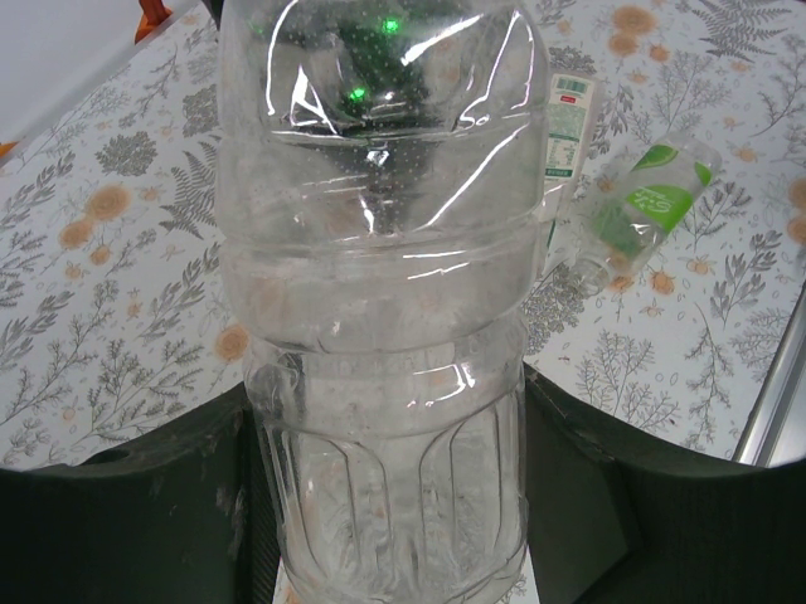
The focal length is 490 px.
Using depth, how far is the flower-printed table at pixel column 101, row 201 from the labelled bottle at pixel column 569, row 120?
A. 44.2 cm
B. 12.0 cm
C. 23.0 cm
D. 84.8 cm
A. 44.2 cm
Determine the physical width of the green bottle at pixel column 642, row 201.
A. 9.3 cm
B. 5.1 cm
B. 5.1 cm
Compare the labelled bottle at pixel column 569, row 120 with the flower-printed table: which one is closer to the camera?
A. the flower-printed table
B. the labelled bottle
B. the labelled bottle
From end to end, how long is the green bottle at pixel column 642, row 201?
A. 4.3 cm
B. 2.3 cm
C. 15.4 cm
D. 8.1 cm
C. 15.4 cm
